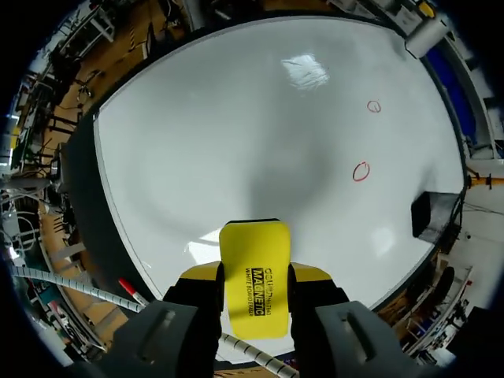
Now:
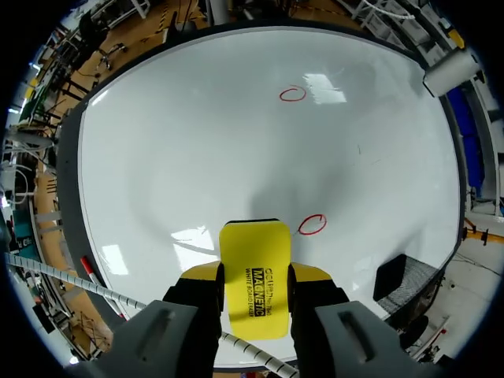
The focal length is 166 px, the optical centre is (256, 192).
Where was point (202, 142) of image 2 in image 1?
[259, 116]
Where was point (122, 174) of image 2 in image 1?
[169, 164]
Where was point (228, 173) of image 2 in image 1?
[290, 139]
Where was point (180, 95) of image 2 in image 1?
[221, 80]
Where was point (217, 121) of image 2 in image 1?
[267, 98]
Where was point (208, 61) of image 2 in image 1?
[235, 50]
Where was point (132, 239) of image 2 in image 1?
[194, 230]
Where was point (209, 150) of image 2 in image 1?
[267, 122]
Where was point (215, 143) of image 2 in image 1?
[271, 116]
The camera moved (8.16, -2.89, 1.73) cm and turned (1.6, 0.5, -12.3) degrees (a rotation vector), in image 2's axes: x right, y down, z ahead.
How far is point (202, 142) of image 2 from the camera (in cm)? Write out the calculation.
Same point in image 1: (259, 116)
Lens distortion: too large to triangulate
Depth ≈ 17.5 cm
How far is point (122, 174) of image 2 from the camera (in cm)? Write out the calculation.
Same point in image 1: (169, 164)
Lens distortion: too large to triangulate
Depth ≈ 17.3 cm
